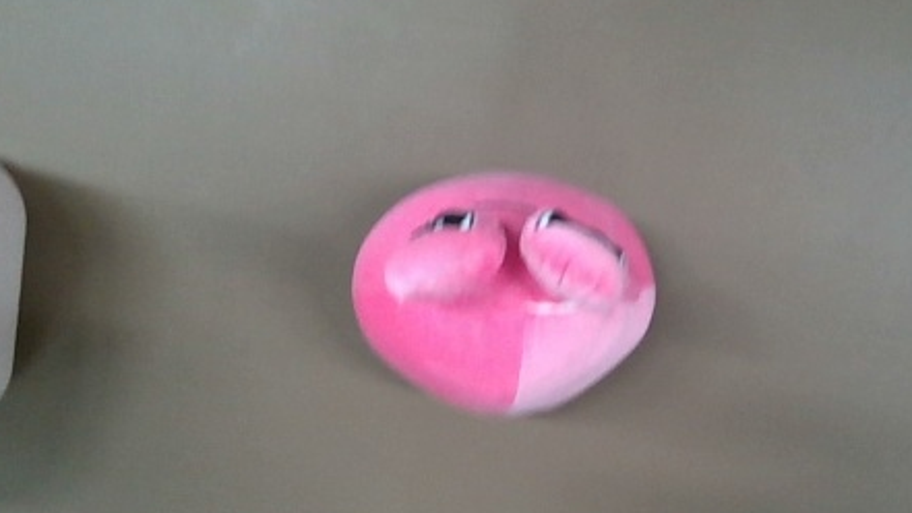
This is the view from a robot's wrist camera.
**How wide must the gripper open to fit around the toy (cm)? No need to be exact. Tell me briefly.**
My estimate is 18 cm.

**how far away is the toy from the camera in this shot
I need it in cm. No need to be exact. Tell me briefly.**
Around 42 cm.

